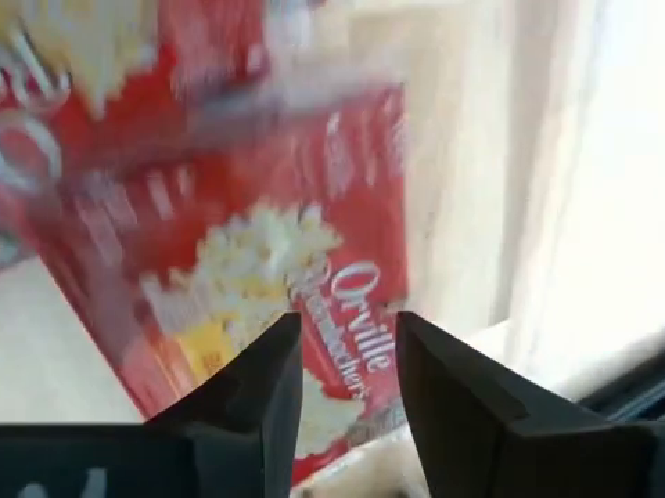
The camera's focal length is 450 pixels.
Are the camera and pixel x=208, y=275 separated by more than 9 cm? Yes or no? yes
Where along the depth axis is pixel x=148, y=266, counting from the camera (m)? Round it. Roughly 0.13 m.
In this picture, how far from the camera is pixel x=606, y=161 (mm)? About 233 mm from the camera.
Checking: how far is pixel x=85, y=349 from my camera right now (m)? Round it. Maybe 0.13 m.
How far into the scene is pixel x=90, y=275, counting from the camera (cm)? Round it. Around 12 cm.
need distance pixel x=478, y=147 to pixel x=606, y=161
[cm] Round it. Around 9 cm, point to point.
